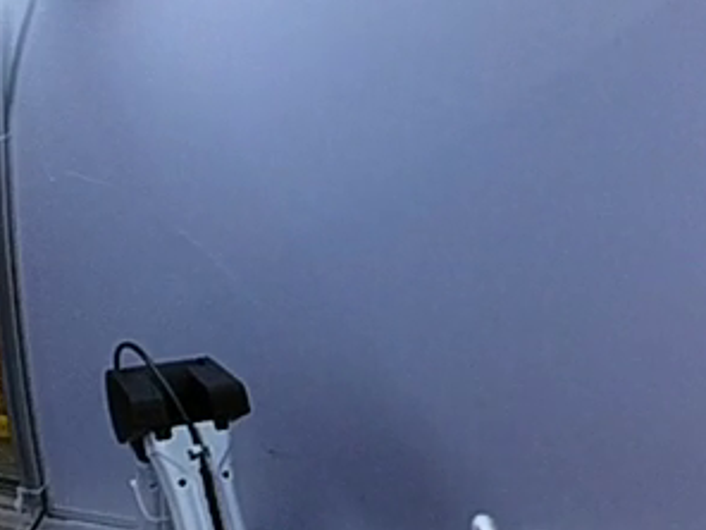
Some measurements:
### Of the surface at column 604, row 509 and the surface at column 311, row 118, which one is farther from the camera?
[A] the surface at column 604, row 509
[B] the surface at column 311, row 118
A

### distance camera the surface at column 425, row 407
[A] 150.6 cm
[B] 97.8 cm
B

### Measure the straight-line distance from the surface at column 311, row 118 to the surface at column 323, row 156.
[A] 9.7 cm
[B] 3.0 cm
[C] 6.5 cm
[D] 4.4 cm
D

